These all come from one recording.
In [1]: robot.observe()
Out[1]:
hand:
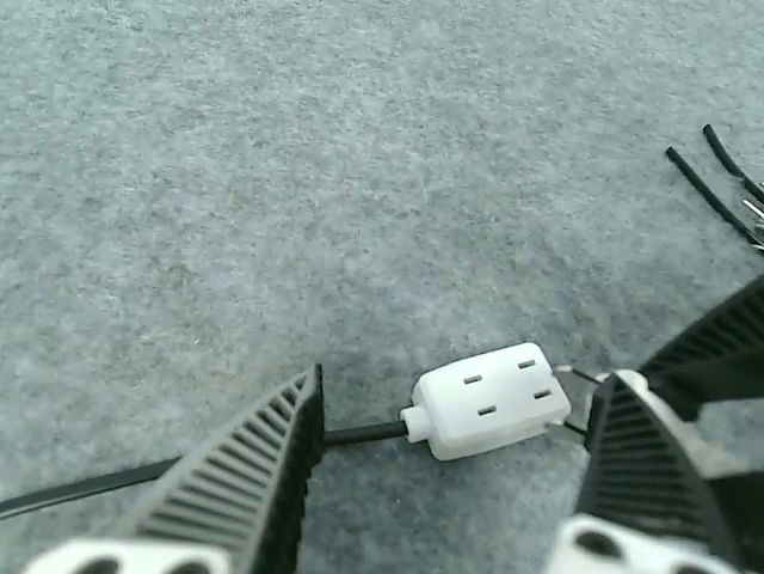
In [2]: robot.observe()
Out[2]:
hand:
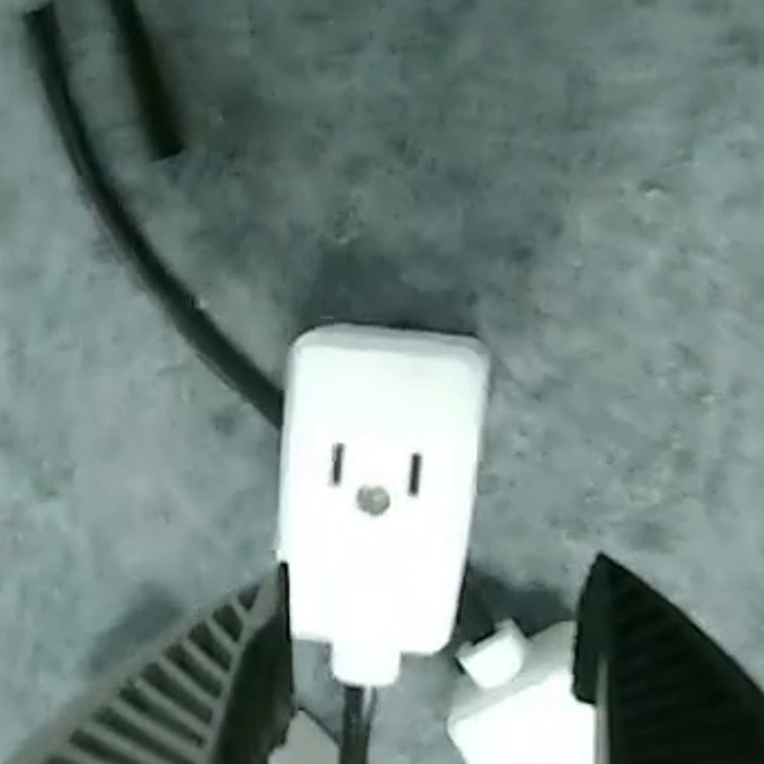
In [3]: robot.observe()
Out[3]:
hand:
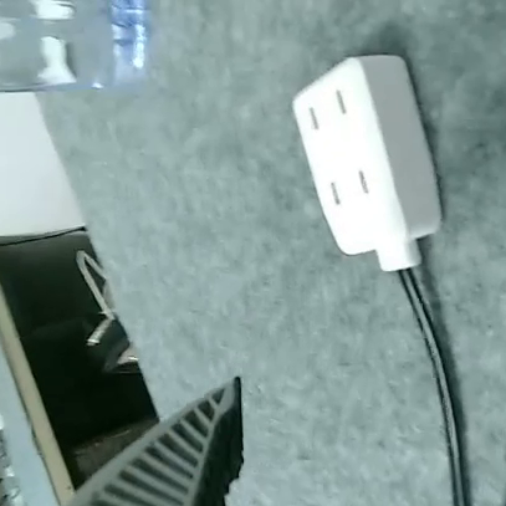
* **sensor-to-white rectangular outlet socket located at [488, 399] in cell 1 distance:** 6.2 inches
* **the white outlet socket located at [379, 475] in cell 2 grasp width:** 1.3 inches
